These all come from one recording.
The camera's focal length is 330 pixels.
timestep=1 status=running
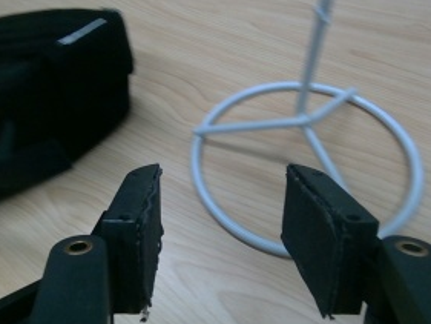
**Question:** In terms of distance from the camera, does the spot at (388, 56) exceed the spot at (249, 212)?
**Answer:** yes

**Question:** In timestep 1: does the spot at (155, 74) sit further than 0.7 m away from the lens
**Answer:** no

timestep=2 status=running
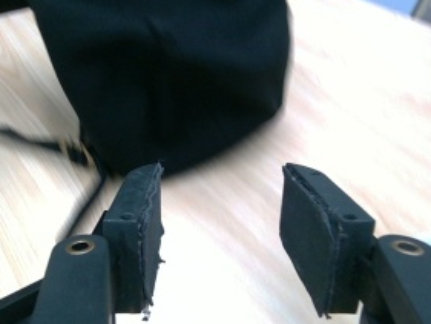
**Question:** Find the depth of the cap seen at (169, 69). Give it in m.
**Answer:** 0.196 m

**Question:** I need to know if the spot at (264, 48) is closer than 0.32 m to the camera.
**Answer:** yes

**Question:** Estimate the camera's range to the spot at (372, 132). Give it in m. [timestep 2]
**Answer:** 0.292 m

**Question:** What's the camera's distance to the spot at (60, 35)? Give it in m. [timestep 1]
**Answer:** 0.242 m

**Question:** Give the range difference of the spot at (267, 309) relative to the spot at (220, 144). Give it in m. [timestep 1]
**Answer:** -0.064 m

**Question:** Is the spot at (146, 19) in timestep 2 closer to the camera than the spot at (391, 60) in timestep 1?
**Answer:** yes

